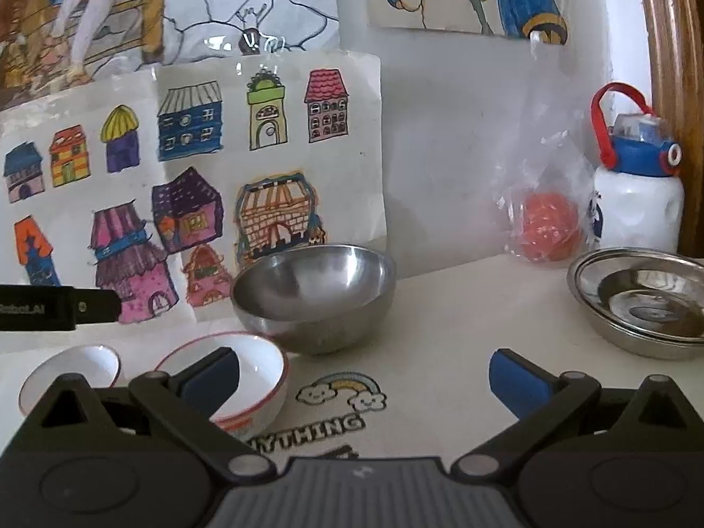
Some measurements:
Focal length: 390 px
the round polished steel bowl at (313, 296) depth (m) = 0.315
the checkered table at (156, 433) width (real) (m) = No checkered table in view
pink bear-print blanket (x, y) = Not found
